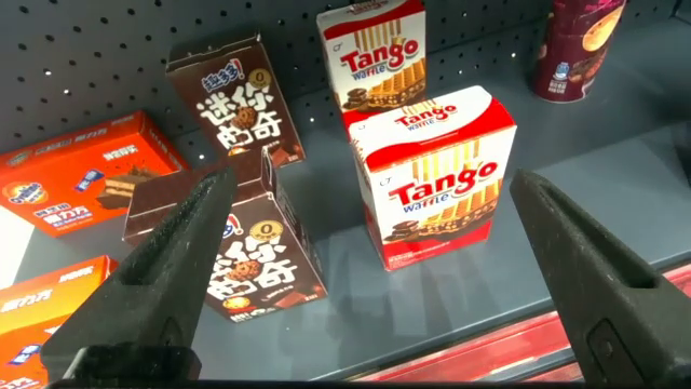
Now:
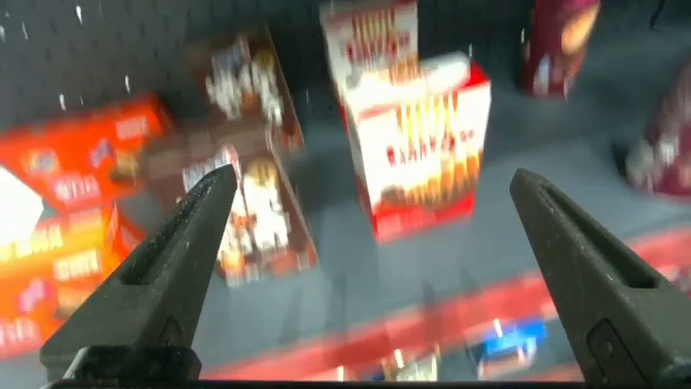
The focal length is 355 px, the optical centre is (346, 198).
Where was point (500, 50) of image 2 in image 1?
[512, 46]
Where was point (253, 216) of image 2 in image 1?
[255, 260]
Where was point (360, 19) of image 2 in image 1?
[362, 26]
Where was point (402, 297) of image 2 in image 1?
[417, 335]
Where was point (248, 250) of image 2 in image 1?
[252, 288]
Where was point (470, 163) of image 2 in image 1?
[488, 191]
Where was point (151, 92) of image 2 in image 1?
[138, 112]
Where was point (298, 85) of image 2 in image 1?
[295, 92]
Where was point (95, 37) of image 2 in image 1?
[71, 56]
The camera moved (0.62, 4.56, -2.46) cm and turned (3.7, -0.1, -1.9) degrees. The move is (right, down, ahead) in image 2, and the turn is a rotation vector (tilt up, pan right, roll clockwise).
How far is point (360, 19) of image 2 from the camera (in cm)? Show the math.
In image 1: (362, 26)
Lens distortion: small
With the camera's turn undone = (362, 26) rotated by (-3.7, 0.1, 1.9) degrees = (367, 54)
Parallax in y = 54 - 19 = 35 px
Pixels from centre = 54 - 198 = -144 px
Depth = (focal length * move down - pixels from centre * move ahead) / parallax = (355 * 4.56 - (-144) * (-2.46)) / 35 = (1618.8 - 354.24) / 35 = 1264.56 / 35 = 36.1 cm
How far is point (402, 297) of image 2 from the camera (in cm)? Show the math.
In image 1: (417, 335)
Lens distortion: small
With the camera's turn undone = (417, 335) rotated by (-3.7, 0.1, 1.9) degrees = (415, 364)
Parallax in y = 364 - 297 = 67 px
Pixels from centre = 364 - 198 = 166 px
Depth = (focal length * move down - pixels from centre * move ahead) / parallax = (355 * 4.56 - 166 * (-2.46)) / 67 = (1618.8 - (-408.36)) / 67 = 2027.16 / 67 = 30.3 cm
